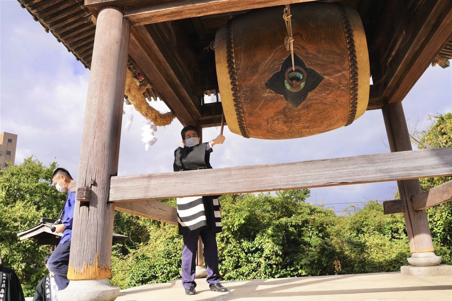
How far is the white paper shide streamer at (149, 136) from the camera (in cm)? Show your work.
Opposite edges: (147, 121), (147, 151)
True span ≈ 34.1 cm
Apparent span = 151 − 121 = 30 px
Focal length ≈ 320 px
Distance from the camera = focal length × true span / apparent span = 320 × 34.1 / 30 = 363.7 cm
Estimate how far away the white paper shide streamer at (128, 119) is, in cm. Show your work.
Opposite edges: (131, 107), (127, 132)
True span ≈ 27.5 cm
Apparent span = √((131 − 127)² + (132 − 107)²) = 25 px
Distance from the camera = focal length × true span / apparent span = 320 × 27.5 / 25 = 352.0 cm
